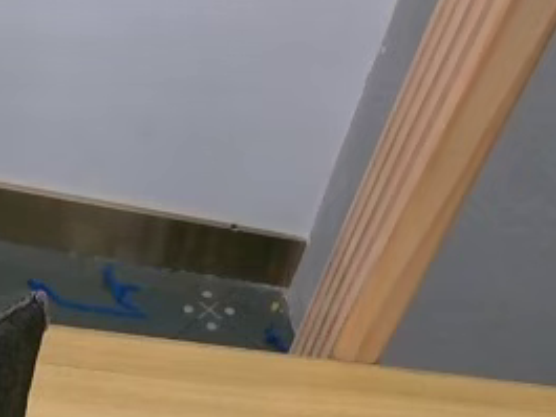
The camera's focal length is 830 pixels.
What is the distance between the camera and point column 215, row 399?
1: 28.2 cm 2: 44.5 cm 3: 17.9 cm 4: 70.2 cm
1
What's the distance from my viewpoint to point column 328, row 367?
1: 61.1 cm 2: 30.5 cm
2
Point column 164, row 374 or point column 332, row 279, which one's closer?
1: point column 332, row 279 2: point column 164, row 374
2
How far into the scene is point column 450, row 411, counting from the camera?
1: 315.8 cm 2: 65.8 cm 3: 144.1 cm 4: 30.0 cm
4
